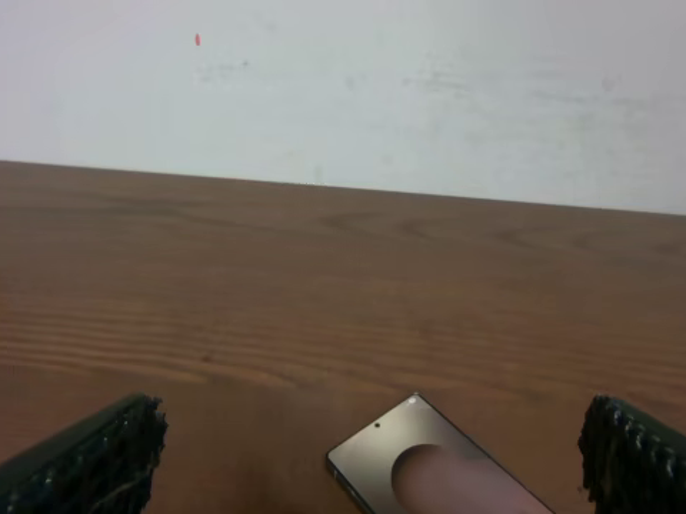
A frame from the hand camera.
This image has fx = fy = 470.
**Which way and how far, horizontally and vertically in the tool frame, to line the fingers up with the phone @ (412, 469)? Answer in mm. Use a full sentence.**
To center the phone @ (412, 469) on the tool axis, the gripper moves 21mm to the right and 154mm down.

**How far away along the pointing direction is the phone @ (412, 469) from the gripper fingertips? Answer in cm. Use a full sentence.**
To be level with the phone @ (412, 469), the gripper must still advance 11.5cm.

